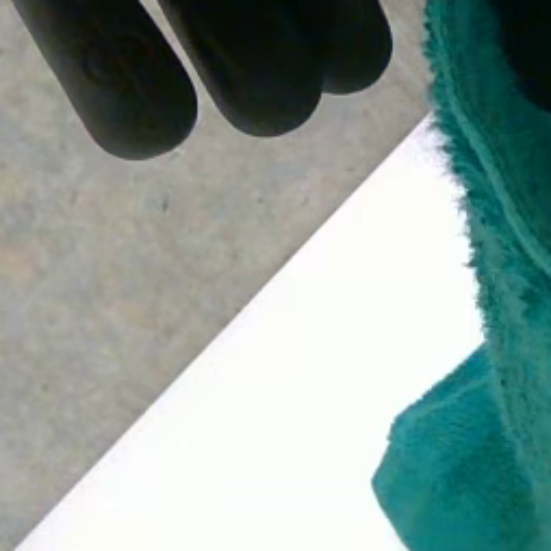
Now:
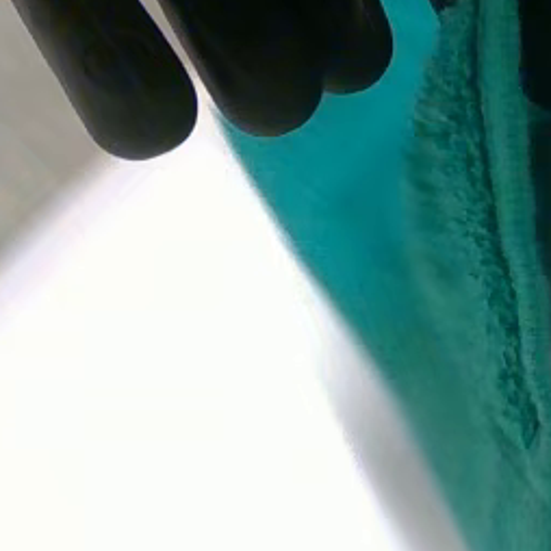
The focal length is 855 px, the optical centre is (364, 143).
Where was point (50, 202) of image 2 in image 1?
[72, 481]
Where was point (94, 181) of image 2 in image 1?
[117, 460]
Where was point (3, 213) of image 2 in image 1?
[24, 496]
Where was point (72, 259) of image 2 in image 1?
out of view
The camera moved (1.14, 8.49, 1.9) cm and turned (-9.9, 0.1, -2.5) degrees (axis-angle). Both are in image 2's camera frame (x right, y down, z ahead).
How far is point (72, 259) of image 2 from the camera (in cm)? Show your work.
In image 1: out of view, so can't triangulate
Depth by eye ≈ 52.5 cm
